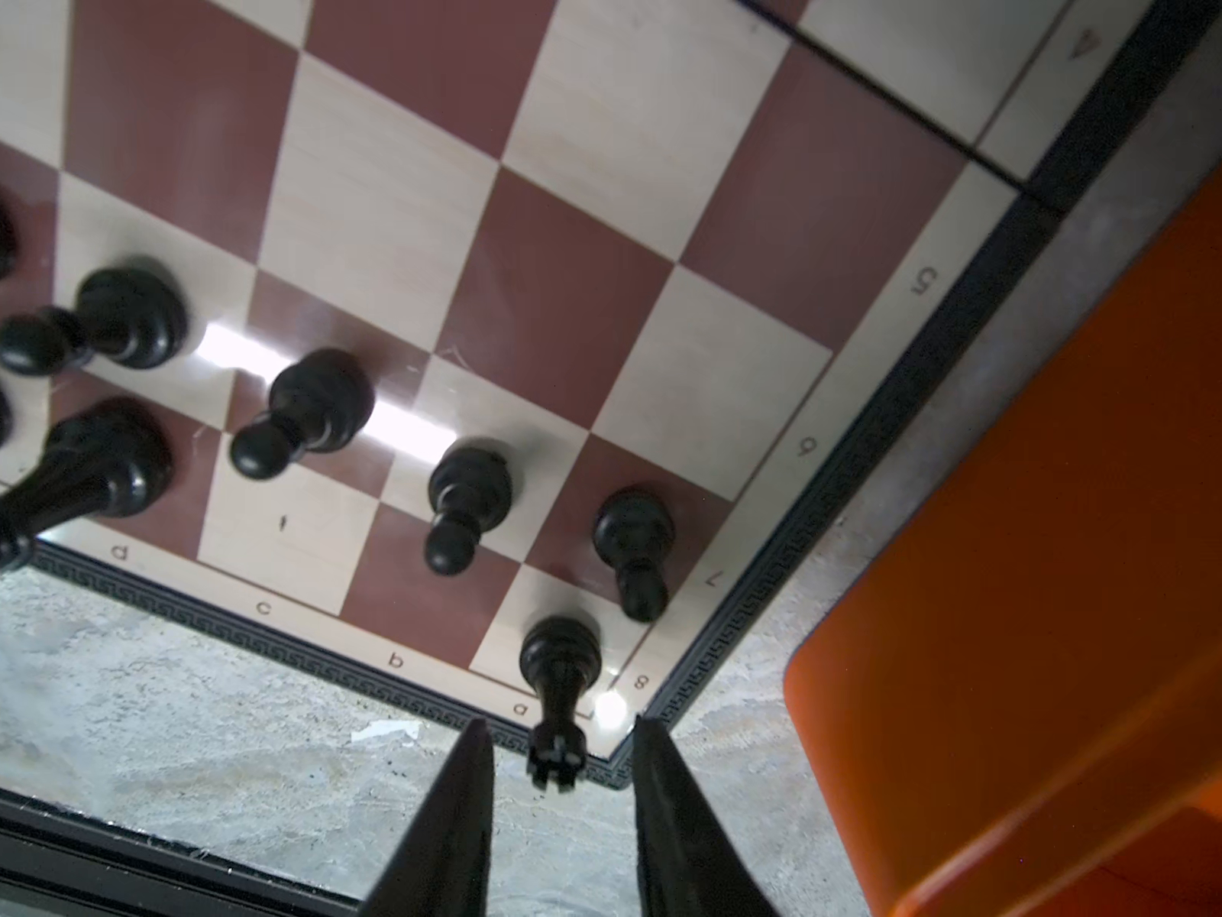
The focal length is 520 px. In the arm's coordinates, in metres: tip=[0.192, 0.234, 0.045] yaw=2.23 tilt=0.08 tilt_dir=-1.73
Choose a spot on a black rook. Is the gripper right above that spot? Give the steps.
Black rook: pixel (556, 682)
Going straight down, the gripper lands at: (554, 747)
Offset right in the image ~ 0.000 m
Offset up in the image ~ 0.003 m
Image right, in the arm's axes = (cos(yaw), sin(yaw)) = (cos(2.23), sin(2.23)) = (-0.612, 0.790)
Image up, in the arm's axes = (-sin(yaw), cos(yaw)) = (-0.790, -0.612)
Move = offset right * image right + offset up * image up = 0.000 * (-0.612, 0.790) + 0.003 * (-0.790, -0.612) = (-0.002, -0.002) m
New position = tip + move = (0.192, 0.234) + (-0.002, -0.002) = (0.190, 0.232) m
Length of the move = sqrt((-0.002)**2 + (-0.002)**2) = 0.003 m
Lined up (within 0.02 m)? 0.003 < 0.02, so yes
